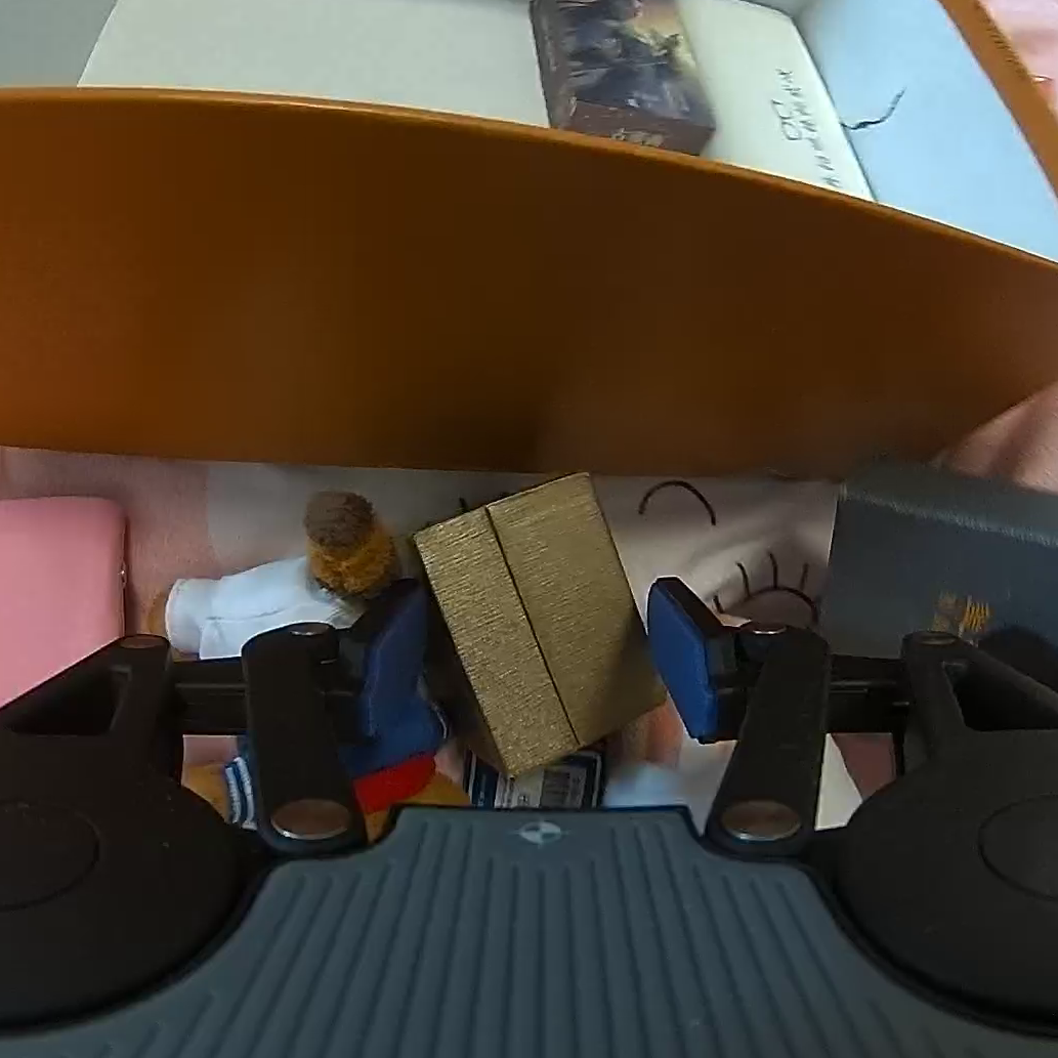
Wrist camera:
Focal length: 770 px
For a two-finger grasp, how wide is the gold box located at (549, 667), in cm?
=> I'd put it at 4.6 centimetres.
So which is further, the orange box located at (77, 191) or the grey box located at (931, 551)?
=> Probably the grey box.
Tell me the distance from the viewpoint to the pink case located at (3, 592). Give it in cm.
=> Maybe 14.9 centimetres.
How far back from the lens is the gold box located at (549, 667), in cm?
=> The camera is 16.3 centimetres from the gold box located at (549, 667).
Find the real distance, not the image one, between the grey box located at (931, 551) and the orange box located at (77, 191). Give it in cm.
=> Roughly 19.1 centimetres.
